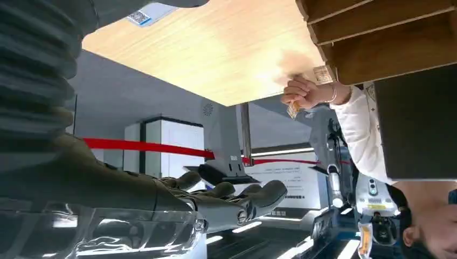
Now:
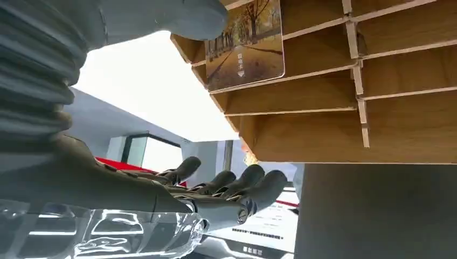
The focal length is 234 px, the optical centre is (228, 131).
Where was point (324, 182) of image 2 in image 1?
[400, 98]
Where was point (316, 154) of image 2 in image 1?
[404, 66]
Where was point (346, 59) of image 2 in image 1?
out of view
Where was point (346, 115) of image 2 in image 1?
[430, 26]
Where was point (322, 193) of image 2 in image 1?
[399, 108]
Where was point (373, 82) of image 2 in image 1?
out of view
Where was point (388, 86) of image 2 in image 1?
out of view
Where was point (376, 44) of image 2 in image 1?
out of view
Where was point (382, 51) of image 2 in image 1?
out of view
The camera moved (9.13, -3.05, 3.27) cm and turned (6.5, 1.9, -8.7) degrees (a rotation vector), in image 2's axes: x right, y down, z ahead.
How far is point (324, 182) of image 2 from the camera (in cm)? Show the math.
Match in image 1: (400, 98)
Lens distortion: small
Without the rotation = (400, 98) rotated by (-6.5, -1.9, 8.7) degrees = (389, 150)
Disparity in x = 389 - 324 = 65 px
Pixels from centre = 389 - 228 = 161 px
Depth = (focal length * move right - pixels from centre * move ahead) / disparity = (234 * 9.13 - 161 * 3.27) / 65 = (2136.42 - 526.47) / 65 = 1609.95 / 65 = 24.8 cm
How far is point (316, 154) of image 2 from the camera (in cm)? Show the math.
Match in image 1: (404, 66)
Lens distortion: small
Without the rotation = (404, 66) rotated by (-6.5, -1.9, 8.7) degrees = (395, 120)
Disparity in x = 395 - 316 = 79 px
Pixels from centre = 395 - 228 = 167 px
Depth = (focal length * move right - pixels from centre * move ahead) / disparity = (234 * 9.13 - 167 * 3.27) / 79 = (2136.42 - 546.09) / 79 = 1590.33 / 79 = 20.1 cm
